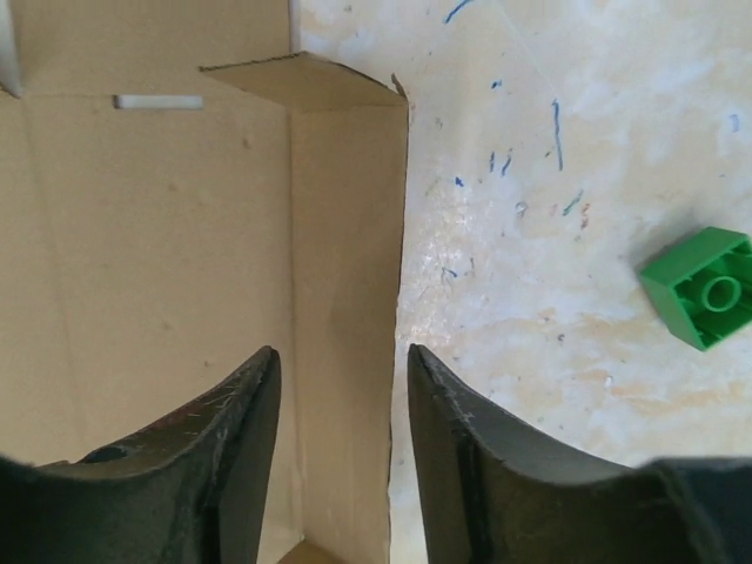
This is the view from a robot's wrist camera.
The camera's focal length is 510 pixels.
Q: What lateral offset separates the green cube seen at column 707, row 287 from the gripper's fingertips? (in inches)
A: Right: 5.0 inches.
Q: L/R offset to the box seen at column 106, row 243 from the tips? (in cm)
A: Left: 8.7 centimeters.
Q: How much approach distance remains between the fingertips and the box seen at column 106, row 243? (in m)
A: 0.050 meters.
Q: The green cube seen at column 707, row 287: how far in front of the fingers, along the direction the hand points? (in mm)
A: 33 millimeters.
